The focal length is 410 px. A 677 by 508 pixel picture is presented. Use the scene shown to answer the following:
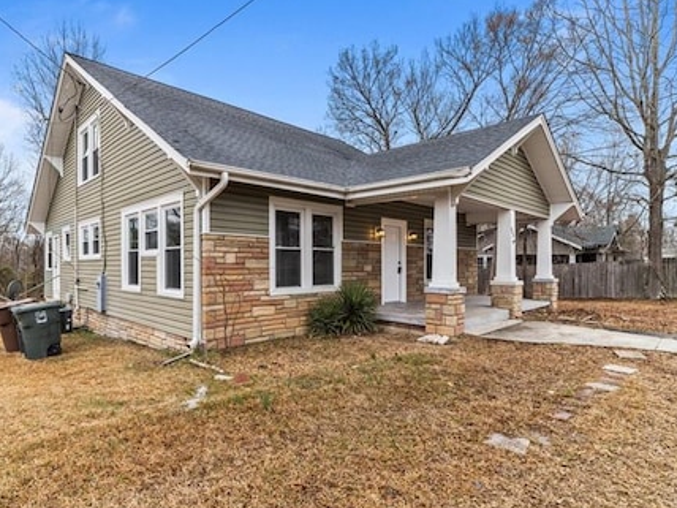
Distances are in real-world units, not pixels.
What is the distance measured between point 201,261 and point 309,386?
267cm

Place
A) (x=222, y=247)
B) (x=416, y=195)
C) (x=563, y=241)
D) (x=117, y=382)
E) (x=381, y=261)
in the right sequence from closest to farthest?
1. (x=117, y=382)
2. (x=222, y=247)
3. (x=416, y=195)
4. (x=381, y=261)
5. (x=563, y=241)

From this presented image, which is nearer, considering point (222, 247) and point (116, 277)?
point (222, 247)

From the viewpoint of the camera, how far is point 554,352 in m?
6.54

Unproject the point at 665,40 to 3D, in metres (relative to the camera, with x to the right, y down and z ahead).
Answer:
(10.73, -7.14, 15.99)

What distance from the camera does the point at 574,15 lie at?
1634cm

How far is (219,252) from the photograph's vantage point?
20.5 feet

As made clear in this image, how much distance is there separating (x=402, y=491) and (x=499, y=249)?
775cm

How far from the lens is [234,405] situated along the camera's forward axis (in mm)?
3963

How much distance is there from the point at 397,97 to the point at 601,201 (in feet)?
46.9

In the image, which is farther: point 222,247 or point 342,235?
point 342,235

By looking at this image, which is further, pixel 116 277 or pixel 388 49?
pixel 388 49

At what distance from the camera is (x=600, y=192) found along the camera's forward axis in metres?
26.6

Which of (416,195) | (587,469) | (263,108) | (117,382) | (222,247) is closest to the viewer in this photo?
(587,469)

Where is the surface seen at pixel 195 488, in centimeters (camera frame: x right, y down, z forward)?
(-93, 151, 248)

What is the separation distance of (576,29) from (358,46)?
30.2 feet

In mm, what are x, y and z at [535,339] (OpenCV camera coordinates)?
(3166, 1434, 7347)

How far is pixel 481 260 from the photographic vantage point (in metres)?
19.2

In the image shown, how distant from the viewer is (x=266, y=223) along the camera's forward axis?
699cm

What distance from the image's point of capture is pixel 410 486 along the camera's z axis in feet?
8.66

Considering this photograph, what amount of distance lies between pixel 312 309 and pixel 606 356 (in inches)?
173

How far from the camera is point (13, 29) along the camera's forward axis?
7.09 meters

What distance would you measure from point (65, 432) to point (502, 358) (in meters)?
5.43
